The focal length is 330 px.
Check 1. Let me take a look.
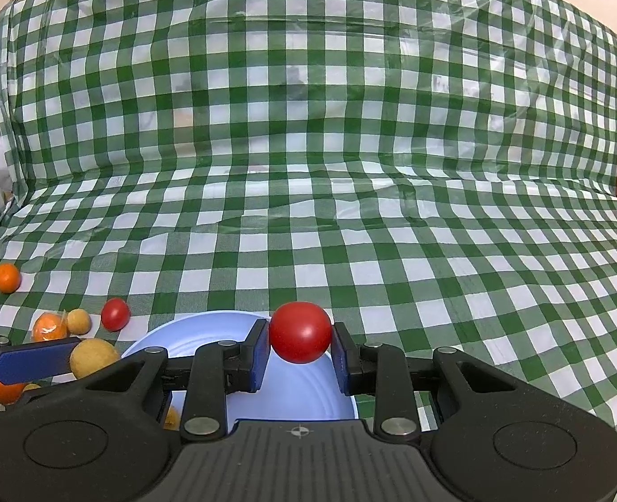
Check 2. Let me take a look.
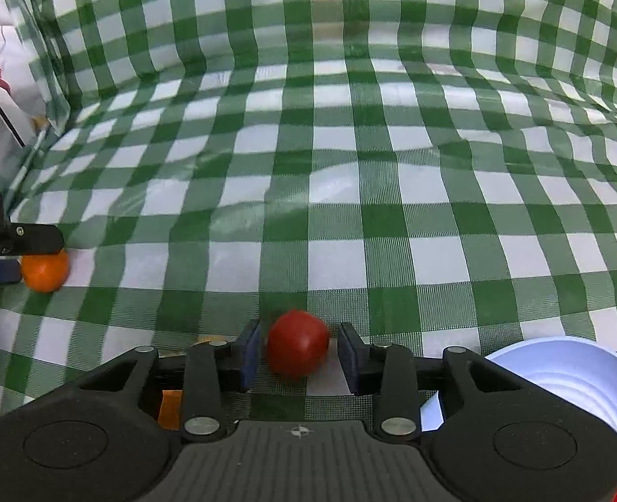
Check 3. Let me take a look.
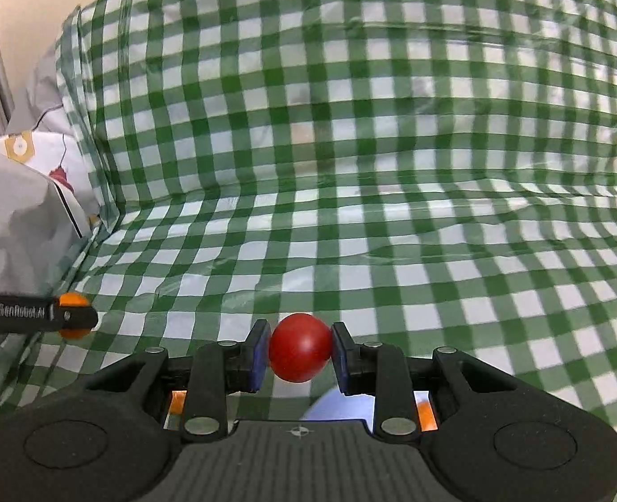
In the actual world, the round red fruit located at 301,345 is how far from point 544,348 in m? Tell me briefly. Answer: 0.271 m or so.
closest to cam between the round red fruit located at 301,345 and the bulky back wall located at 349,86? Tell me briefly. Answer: The closer one is the round red fruit.
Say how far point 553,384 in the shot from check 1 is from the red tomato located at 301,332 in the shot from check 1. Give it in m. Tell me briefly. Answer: I'd say 0.296 m.
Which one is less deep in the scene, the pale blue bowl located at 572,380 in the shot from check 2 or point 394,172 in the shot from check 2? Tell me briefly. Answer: That would be the pale blue bowl located at 572,380 in the shot from check 2.
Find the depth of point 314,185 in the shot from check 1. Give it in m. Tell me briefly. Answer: Roughly 0.482 m from the viewpoint.
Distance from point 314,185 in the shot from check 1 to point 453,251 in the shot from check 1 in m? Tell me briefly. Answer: It comes to 0.219 m.
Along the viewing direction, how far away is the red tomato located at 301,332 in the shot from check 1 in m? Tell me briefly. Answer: Looks like 0.125 m.
